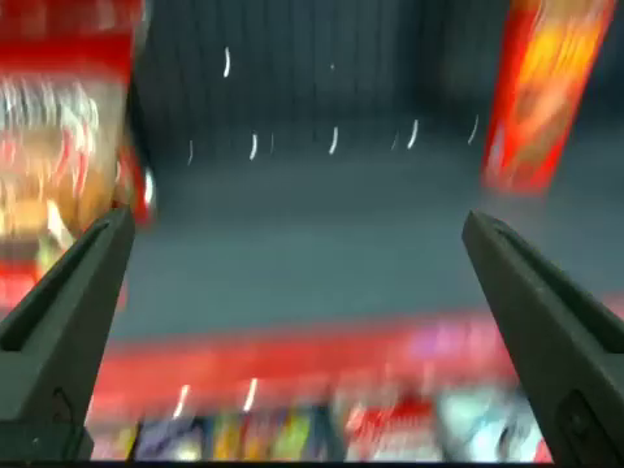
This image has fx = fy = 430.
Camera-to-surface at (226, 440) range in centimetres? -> It's roughly 56.3 cm from the lens.
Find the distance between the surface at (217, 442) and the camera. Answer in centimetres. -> I'd say 56.0 cm.
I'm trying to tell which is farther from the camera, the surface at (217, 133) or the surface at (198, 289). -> The surface at (217, 133), it's more distant.
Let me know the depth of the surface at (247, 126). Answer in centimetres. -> I'd estimate 48.9 cm.
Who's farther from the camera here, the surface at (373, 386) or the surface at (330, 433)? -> The more distant is the surface at (330, 433).
